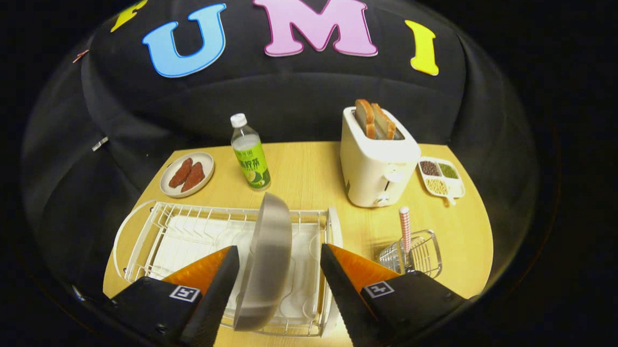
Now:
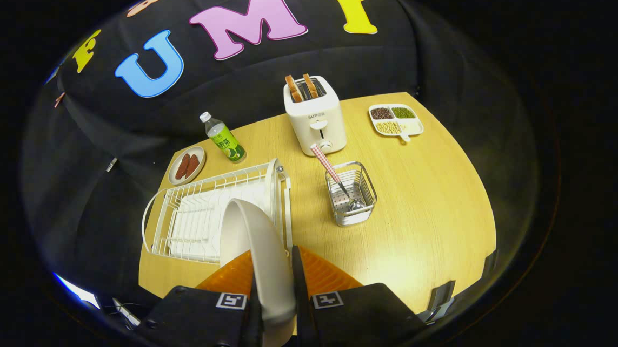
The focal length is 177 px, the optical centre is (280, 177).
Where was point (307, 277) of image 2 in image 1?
on the gripper
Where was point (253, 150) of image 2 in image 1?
[280, 179]
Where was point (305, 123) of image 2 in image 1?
[378, 169]
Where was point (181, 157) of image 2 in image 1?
[182, 161]
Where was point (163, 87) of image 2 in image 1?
[189, 68]
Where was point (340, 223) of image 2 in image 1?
hidden
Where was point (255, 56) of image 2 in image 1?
[310, 63]
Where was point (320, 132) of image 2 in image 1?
[387, 183]
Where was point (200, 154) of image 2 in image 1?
[208, 165]
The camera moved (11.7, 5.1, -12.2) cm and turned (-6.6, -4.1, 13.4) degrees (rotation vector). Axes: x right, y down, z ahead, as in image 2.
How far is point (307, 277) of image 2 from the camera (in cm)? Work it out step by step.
Same point in image 1: it moves with the camera, so can't triangulate
Depth: about 9.0 cm
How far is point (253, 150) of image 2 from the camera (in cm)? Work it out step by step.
Same point in image 1: (280, 179)
Lens distortion: small
With the camera's turn undone = (280, 179) rotated by (6.6, 4.1, -13.4) degrees = (291, 157)
Disparity in x = 291 - 253 = 38 px
Pixels from centre = 291 - 280 = 11 px
Depth = (focal length * move right - pixels from centre * move ahead) / disparity = (177 * 11.7 - 11 * (-12.2)) / 38 = (2070.9 - (-134.2)) / 38 = 2205.1 / 38 = 58.0 cm
